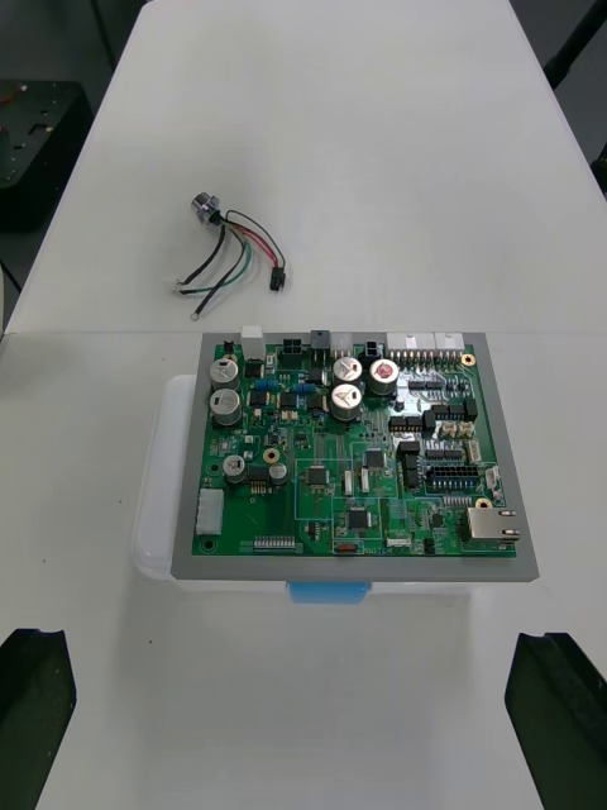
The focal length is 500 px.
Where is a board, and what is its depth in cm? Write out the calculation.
Position in the image: (423, 465)
Edge pixels: (204, 448), (494, 449)
Span in the image = √((494 − 204)² + (449 − 448)²) = 290 px
Real span ≈ 17.1 cm
Distance from the camera = focal length × real span / span in the image = 500 × 17.1 / 290 = 29.5 cm
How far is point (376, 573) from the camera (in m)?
0.258
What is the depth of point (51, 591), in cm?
38.7
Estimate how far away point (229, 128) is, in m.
0.737
